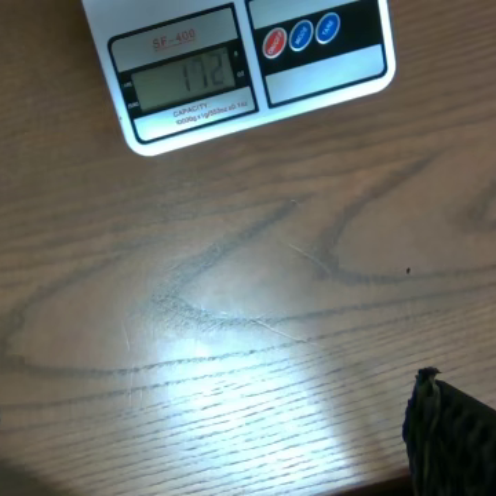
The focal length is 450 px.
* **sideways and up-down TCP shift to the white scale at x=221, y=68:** right by 0.9 cm and up by 5.4 cm
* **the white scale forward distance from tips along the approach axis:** 18.1 cm
